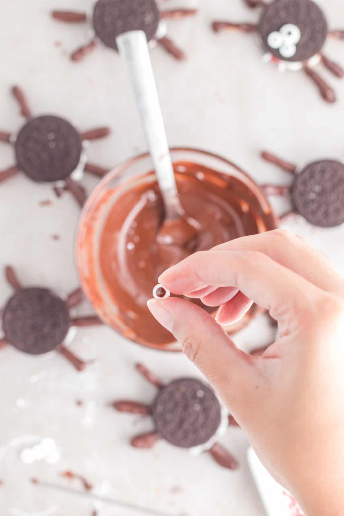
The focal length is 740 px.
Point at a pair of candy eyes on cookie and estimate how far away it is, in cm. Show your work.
Pixel: (285, 39)
Opposite edges: (276, 49), (297, 26)
Apparent size = √((297 - 276)² + (49 - 26)²) = 31 px
Real size ≈ 2.1 cm
Distance from the camera = focal length × real size / apparent size = 740 × 2.1 / 31 = 50.1 cm
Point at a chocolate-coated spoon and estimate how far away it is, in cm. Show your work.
Pixel: (156, 137)
Opposite edges: (130, 32), (182, 244)
Apparent size = √((182 - 130)² + (244 - 32)²) = 218 px
Real size ≈ 12.1 cm
Distance from the camera = focal length × real size / apparent size = 740 × 12.1 / 218 = 41.1 cm
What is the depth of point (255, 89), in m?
0.516
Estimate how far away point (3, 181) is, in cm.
51.3
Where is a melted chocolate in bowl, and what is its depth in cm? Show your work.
Pixel: (148, 257)
Opposite edges: (91, 299), (245, 175)
Apparent size = √((245 - 91)² + (299 - 175)²) = 198 px
Real size ≈ 13.2 cm
Distance from the camera = focal length × real size / apparent size = 740 × 13.2 / 198 = 49.3 cm
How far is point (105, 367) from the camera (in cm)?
51.8
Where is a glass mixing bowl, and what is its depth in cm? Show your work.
Pixel: (105, 206)
Opposite edges: (82, 283), (229, 161)
Apparent size = √((229 - 82)² + (283 - 161)²) = 191 px
Real size ≈ 12.3 cm
Distance from the camera = focal length × real size / apparent size = 740 × 12.3 / 191 = 47.7 cm
